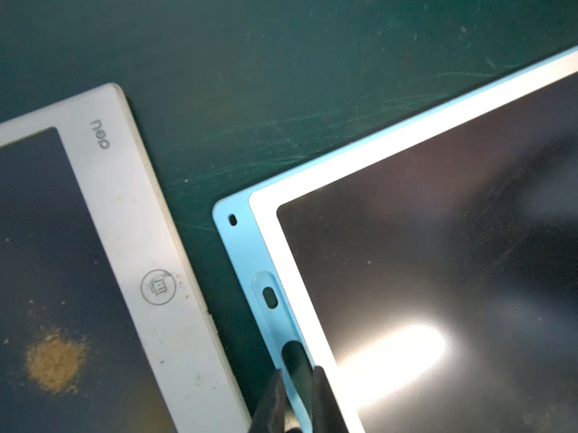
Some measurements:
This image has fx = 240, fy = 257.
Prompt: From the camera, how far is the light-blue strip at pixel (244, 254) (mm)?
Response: 103 millimeters

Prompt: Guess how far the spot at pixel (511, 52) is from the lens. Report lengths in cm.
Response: 12 centimeters

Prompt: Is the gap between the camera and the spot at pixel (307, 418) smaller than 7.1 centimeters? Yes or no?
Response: No

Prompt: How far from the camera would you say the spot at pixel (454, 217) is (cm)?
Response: 11 centimeters

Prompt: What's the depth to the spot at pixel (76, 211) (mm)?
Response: 99 millimeters

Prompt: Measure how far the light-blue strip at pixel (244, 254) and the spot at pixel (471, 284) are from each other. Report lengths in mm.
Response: 108 millimeters

